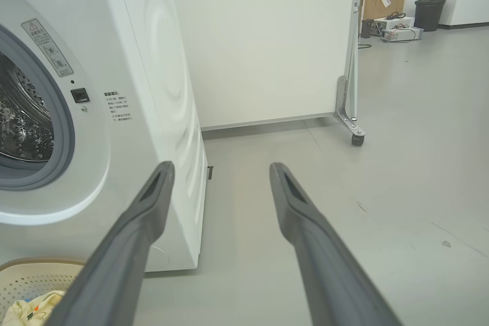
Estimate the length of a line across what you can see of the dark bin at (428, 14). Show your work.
True size ≈ 24.5 cm
Opposite edges: (415, 14), (441, 15)
Apparent size = √((441 - 415)² + (15 - 14)²) = 26 px
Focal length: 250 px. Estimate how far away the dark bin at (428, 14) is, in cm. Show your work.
Distance from the camera = focal length · true size / apparent size = 250 · 24.5 / 26 = 235.6 cm
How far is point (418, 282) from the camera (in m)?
0.51
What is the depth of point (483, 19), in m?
2.26
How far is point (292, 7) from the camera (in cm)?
83.2
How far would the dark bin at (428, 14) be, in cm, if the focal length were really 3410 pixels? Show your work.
Distance from the camera = focal length · true size / apparent size = 3410 · 24.5 / 26 = 3213.3 cm
